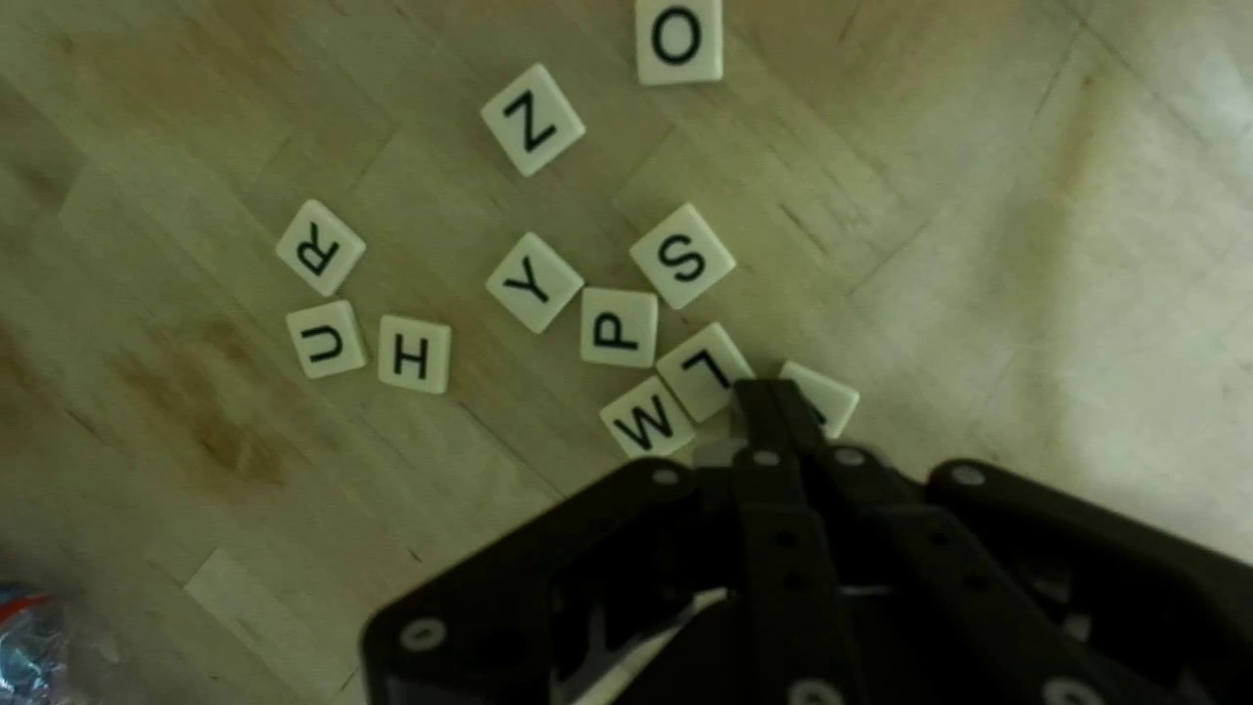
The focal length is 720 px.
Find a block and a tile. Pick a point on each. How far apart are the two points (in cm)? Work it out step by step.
Block: at (533, 120), depth ≈ 16.7 cm
Tile: at (680, 256), depth ≈ 16.8 cm
Gap across the image ≈ 4.7 cm
Depth gap = 16.8 − 16.7 = 0.1 cm
Total distance = √(gap across the image² + depth gap²) = √(4.7² + 0.1²) = 4.7 cm
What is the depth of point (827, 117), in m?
0.158
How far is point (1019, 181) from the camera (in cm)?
15.3
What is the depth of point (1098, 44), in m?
0.144
